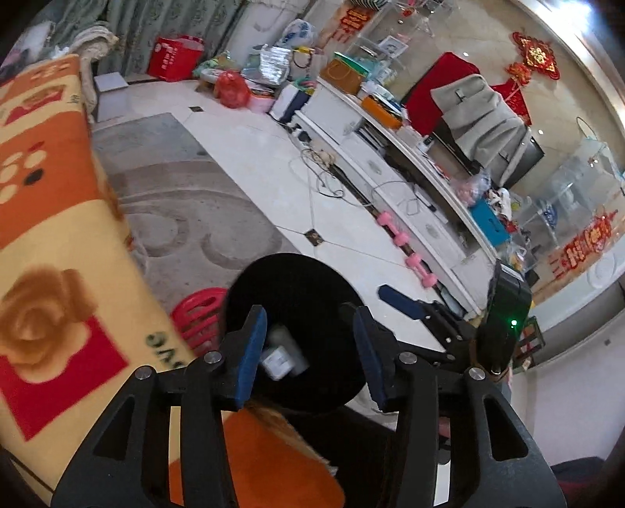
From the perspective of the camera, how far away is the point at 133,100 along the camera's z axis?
95.6 centimetres

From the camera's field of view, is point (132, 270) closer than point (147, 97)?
Yes

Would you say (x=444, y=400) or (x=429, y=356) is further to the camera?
(x=429, y=356)

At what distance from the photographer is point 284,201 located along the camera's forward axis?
44.63 inches

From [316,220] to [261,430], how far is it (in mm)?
1070

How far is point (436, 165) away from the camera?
1.310 meters

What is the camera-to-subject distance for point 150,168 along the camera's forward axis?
81.0 centimetres

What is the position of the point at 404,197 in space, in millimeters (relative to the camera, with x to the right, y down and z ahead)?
(594, -362, 1392)

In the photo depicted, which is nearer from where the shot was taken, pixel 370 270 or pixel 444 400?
pixel 444 400

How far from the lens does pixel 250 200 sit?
1.017 metres

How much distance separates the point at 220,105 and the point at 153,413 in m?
1.798

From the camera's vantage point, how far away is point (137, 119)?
0.898 m

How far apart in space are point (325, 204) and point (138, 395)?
1.292m

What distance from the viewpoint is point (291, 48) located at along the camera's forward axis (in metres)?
1.356

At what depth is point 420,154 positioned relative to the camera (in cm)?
128.6

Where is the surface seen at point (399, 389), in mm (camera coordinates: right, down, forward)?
(29, 43, 65)

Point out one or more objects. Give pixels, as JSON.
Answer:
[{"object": "red plastic stool", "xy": [199, 317]}, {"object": "round black bin", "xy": [296, 312]}, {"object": "small white box", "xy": [283, 353]}]

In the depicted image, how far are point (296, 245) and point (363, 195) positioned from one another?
0.740m
